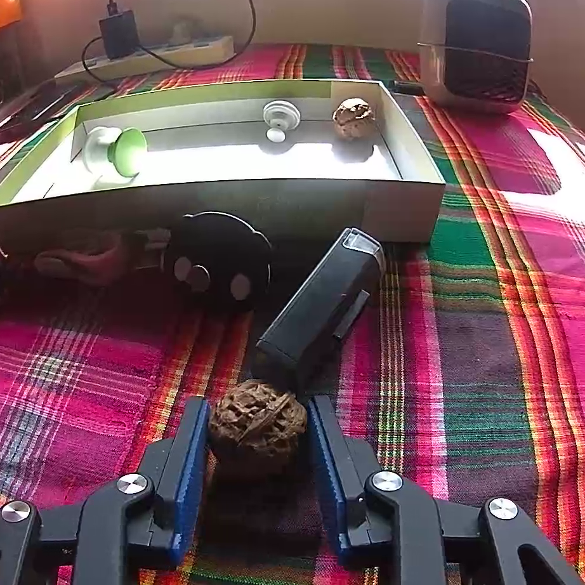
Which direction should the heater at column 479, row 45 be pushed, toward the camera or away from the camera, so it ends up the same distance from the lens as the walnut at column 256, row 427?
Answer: toward the camera
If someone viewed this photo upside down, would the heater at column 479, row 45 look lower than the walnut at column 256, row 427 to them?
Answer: yes
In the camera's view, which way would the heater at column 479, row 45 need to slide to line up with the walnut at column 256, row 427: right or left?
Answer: left
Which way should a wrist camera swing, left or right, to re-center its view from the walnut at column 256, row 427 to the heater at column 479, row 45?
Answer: right
